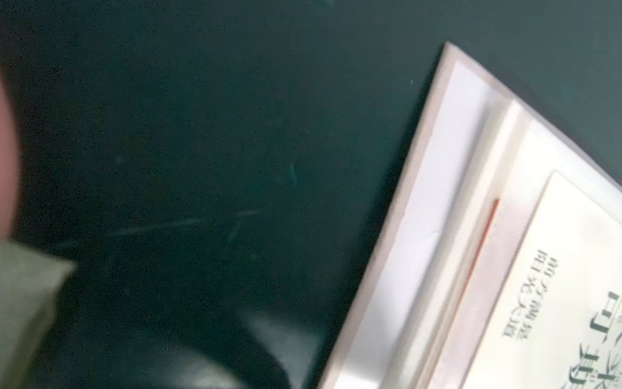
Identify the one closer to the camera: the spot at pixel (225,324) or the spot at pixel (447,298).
the spot at pixel (225,324)
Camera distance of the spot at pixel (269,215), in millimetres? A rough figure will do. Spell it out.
seventy-eight millimetres
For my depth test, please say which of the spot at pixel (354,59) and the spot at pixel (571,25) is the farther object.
the spot at pixel (571,25)
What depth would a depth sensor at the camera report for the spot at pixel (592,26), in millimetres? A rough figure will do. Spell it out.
one hundred five millimetres
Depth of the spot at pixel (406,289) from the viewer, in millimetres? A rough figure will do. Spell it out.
ninety-six millimetres
